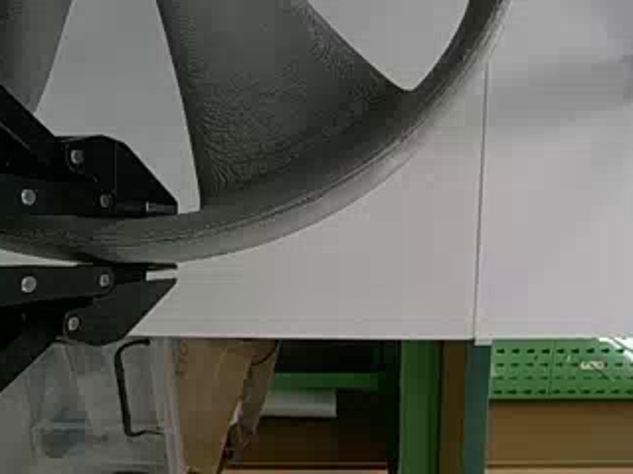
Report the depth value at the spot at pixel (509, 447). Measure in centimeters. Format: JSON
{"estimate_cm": 115.7}
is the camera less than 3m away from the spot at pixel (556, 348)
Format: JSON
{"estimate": true}
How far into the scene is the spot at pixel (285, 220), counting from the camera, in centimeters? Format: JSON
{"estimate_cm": 13.1}
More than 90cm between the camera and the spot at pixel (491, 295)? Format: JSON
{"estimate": false}
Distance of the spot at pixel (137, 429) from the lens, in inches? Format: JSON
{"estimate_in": 32.5}
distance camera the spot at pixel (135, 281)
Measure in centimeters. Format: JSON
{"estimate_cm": 13.4}
